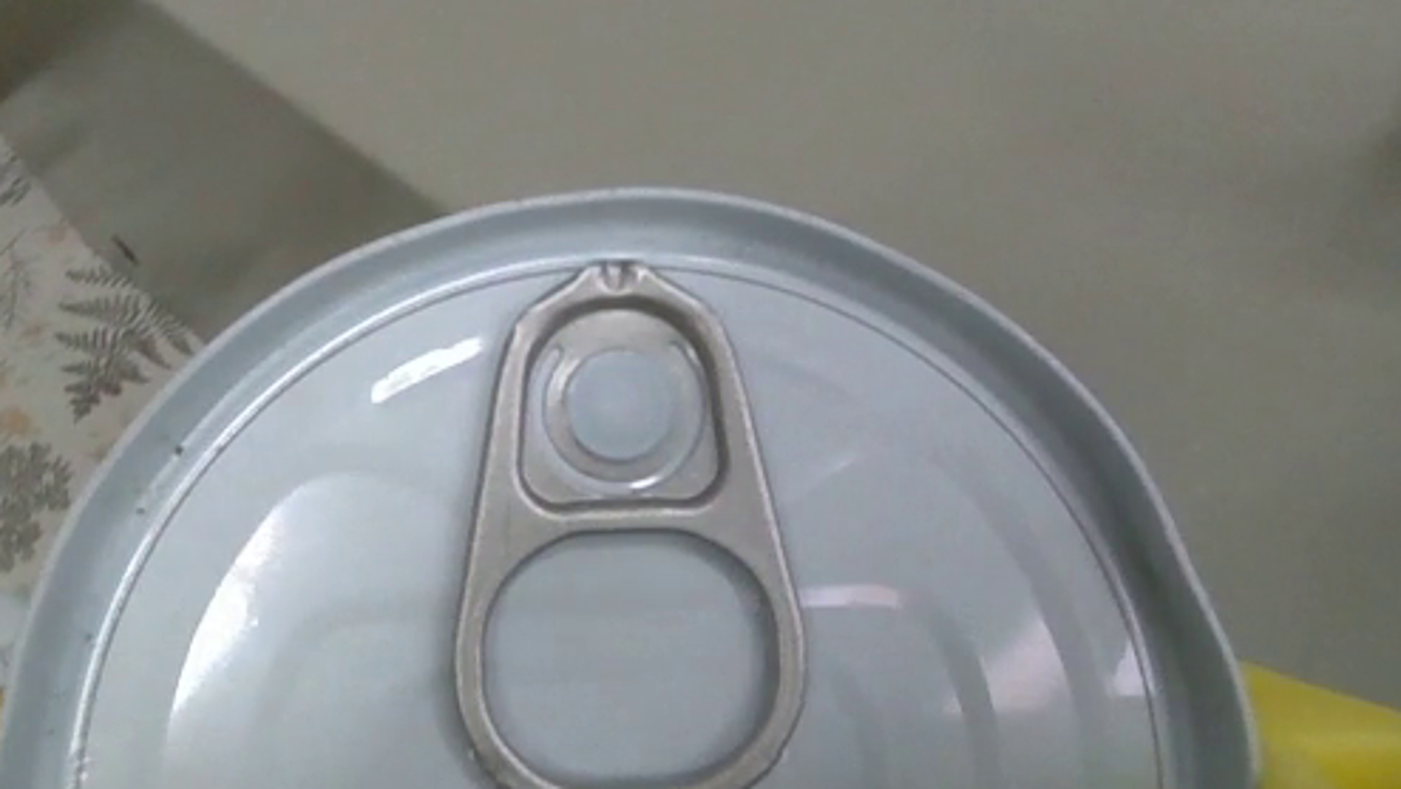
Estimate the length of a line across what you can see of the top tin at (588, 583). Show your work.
True size ~ 7.6 cm
Opposite edges: (41, 583), (1195, 583)
Size in pixels = 1195 - 41 = 1154 px
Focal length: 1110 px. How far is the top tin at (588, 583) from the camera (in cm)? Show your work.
Depth = focal length * true size / size in pixels = 1110 * 7.6 / 1154 = 7.3 cm
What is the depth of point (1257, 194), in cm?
20.2
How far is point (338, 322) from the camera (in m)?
0.079
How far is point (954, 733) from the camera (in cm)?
7.4
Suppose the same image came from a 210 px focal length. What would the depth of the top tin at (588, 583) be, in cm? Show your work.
Depth = focal length * true size / size in pixels = 210 * 7.6 / 1154 = 1.4 cm
